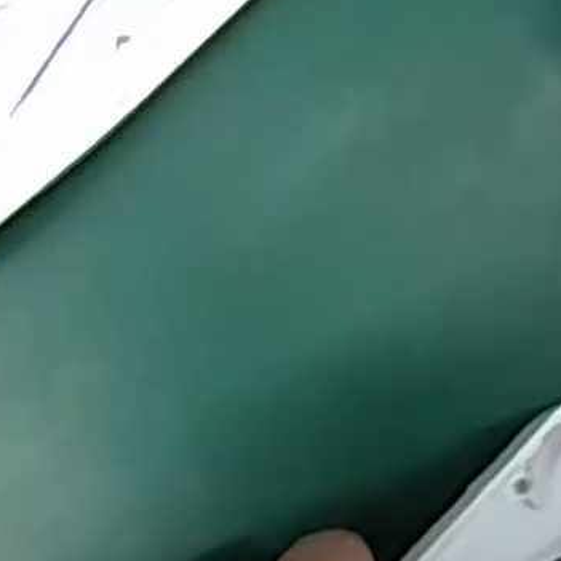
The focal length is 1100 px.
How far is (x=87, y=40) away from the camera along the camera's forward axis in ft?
0.792

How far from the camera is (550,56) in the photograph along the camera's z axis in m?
0.275

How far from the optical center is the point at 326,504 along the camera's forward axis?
272mm

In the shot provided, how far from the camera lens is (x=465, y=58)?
0.270 m

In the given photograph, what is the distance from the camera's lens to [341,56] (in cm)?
26.7

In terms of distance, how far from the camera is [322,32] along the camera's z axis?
26.6 centimetres

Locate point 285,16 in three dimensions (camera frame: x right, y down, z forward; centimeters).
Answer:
(0.1, -6.5, 26.5)

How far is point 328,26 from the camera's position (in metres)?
0.266

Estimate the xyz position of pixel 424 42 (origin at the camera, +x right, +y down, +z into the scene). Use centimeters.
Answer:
(3.5, -5.8, 26.9)

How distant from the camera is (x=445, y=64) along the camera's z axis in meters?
0.270

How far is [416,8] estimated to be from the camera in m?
0.269

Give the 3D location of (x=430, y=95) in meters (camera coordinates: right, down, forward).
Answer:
(0.037, -0.045, 0.269)
